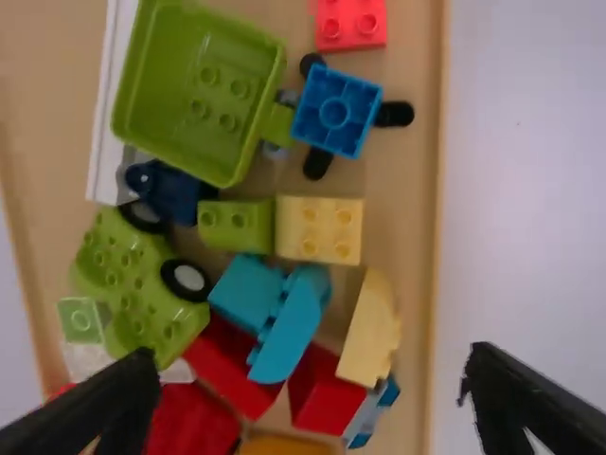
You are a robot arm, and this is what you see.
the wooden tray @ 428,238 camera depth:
19 centimeters
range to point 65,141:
23 centimeters
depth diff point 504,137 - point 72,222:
-7 centimeters
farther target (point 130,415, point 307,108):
point 307,108
